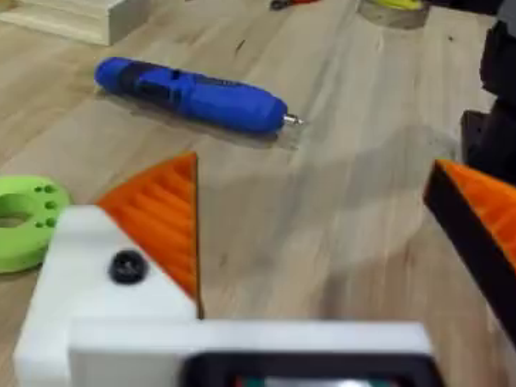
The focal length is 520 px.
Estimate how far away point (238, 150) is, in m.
0.492
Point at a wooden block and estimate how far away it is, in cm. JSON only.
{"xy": [80, 4], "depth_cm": 67.0}
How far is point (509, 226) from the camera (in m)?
0.163
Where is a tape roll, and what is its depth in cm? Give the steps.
Location: (390, 9)
Edge pixels: (361, 1), (425, 17)
Apparent size = sqrt((425 - 361)^2 + (17 - 1)^2) = 66 px
Real size ≈ 9.7 cm
Depth = focal length * real size / apparent size = 520 * 9.7 / 66 = 76.4 cm
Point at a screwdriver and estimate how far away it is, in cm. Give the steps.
Location: (226, 103)
Edge pixels: (95, 70), (304, 123)
Apparent size = sqrt((304 - 95)^2 + (123 - 70)^2) = 216 px
Real size ≈ 22.6 cm
Depth = focal length * real size / apparent size = 520 * 22.6 / 216 = 54.4 cm
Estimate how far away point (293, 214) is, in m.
0.422
